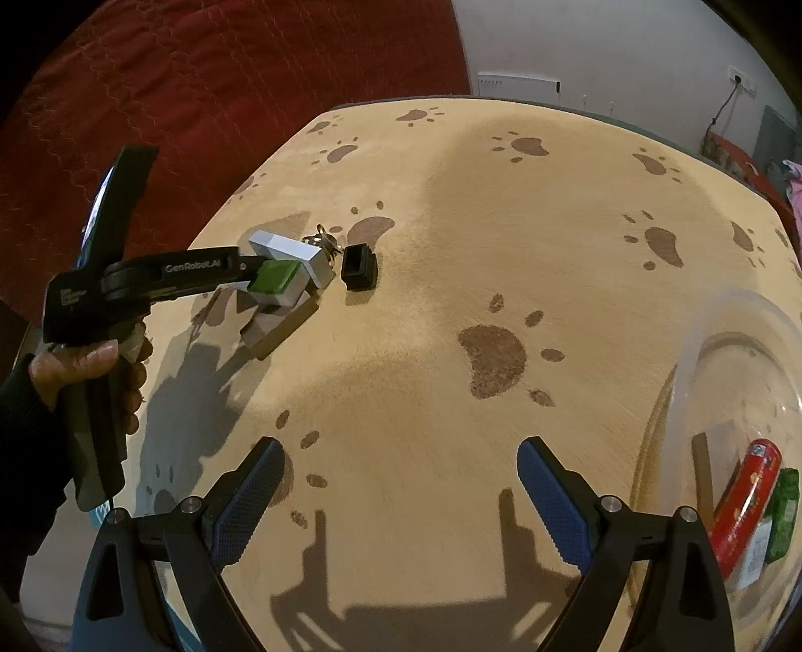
Planning a pinch grasp on the black cap near x=359, y=265: how wide is it?
Answer: Measured across, the black cap near x=359, y=265 comes to 2.5cm.
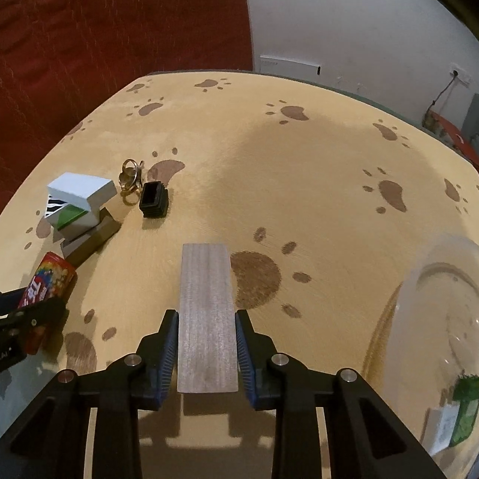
Planning a pinch grasp on the grey-brown wooden plank near x=205, y=285: how wide is it?
Answer: Measured across, the grey-brown wooden plank near x=205, y=285 comes to 2.8cm.
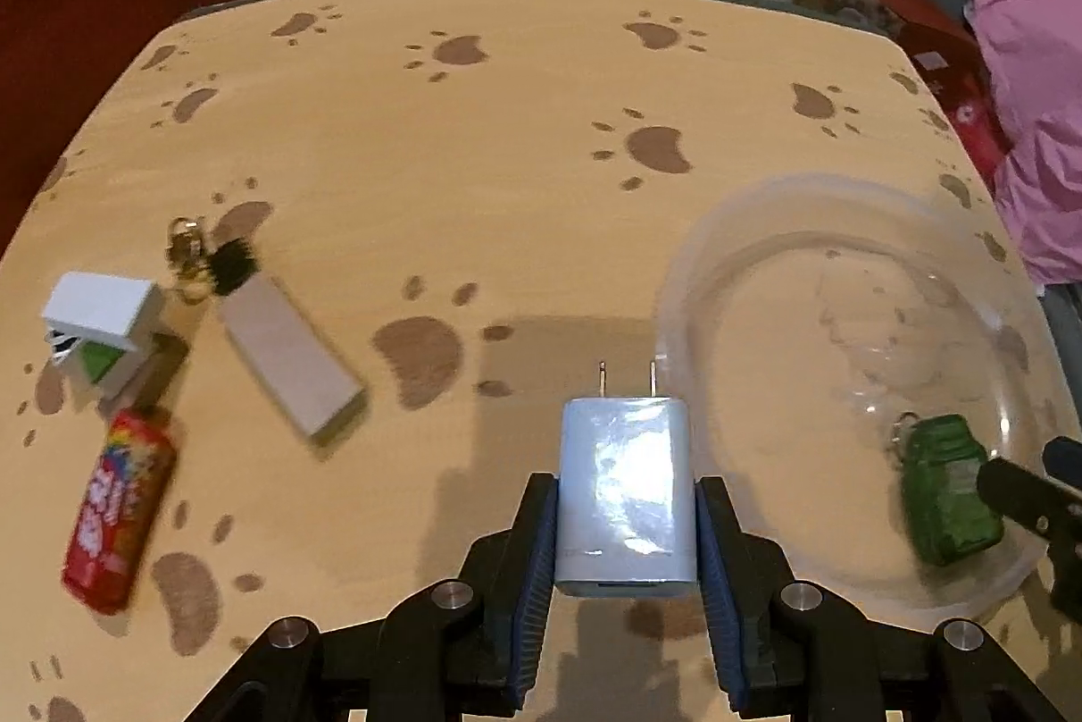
Planning a pinch grasp on the white wall charger near x=627, y=449: how wide is it?
Answer: Measured across, the white wall charger near x=627, y=449 comes to 2.8cm.
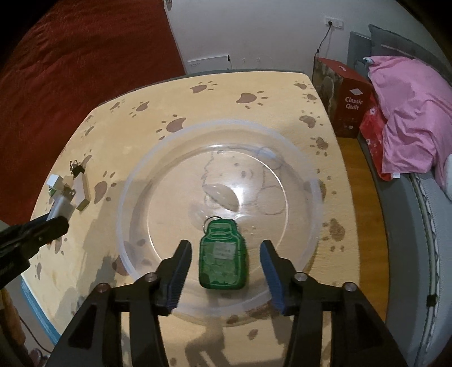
Planning a pinch grasp on the green jar-shaped keychain near x=223, y=260: how wide is it?
Answer: Measured across, the green jar-shaped keychain near x=223, y=260 comes to 4.4cm.
